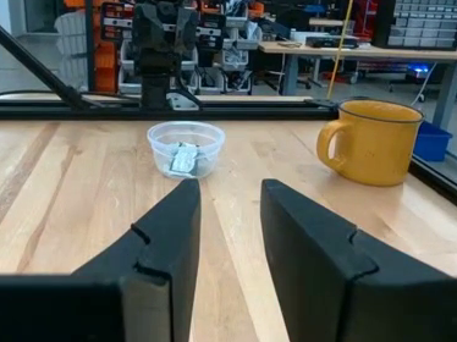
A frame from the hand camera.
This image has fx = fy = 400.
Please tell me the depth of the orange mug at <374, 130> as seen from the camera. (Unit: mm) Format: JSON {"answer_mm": 500}
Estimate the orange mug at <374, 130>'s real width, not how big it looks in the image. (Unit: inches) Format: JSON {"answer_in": 4.6}
